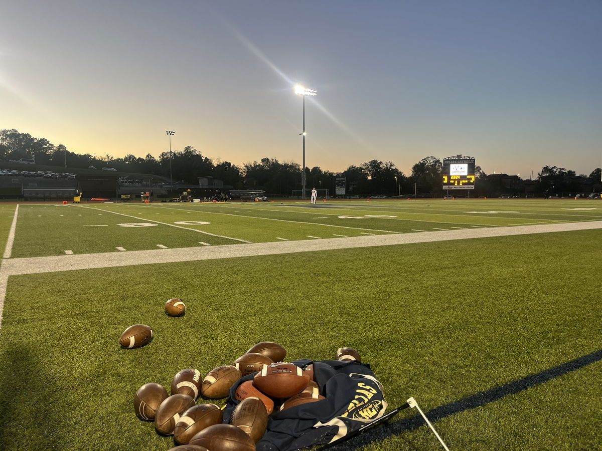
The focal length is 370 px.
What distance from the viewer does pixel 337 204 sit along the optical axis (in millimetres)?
42812

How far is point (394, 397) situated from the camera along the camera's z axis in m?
2.57

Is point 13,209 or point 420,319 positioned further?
point 13,209

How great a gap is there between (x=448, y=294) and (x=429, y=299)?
15.9 inches

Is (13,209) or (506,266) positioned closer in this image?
(506,266)

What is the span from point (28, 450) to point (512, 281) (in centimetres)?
609

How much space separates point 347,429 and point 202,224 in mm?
15058

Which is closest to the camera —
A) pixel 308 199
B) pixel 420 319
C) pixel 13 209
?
pixel 420 319

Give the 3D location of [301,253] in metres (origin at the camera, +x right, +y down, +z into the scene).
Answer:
(0.02, 0.63, 8.48)

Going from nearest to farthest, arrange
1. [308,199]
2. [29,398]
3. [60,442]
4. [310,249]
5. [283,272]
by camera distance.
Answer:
[60,442], [29,398], [283,272], [310,249], [308,199]

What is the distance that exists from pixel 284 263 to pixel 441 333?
4.01 m

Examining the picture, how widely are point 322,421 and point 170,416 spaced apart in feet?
3.00

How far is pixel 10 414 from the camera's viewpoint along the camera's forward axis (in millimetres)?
2404

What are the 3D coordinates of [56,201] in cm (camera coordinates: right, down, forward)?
(-3597, -351, 5503)

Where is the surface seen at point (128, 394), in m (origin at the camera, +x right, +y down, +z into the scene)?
(-1.22, 1.19, 2.63)

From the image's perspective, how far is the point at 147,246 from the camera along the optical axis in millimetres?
9680

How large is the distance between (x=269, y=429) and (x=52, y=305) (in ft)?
12.3

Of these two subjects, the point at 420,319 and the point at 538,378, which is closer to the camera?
the point at 538,378

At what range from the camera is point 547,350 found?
333 cm

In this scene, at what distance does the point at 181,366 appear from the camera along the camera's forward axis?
3027 millimetres

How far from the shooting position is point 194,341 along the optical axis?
11.6ft

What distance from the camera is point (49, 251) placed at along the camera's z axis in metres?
8.82

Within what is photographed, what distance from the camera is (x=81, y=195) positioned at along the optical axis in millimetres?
67750
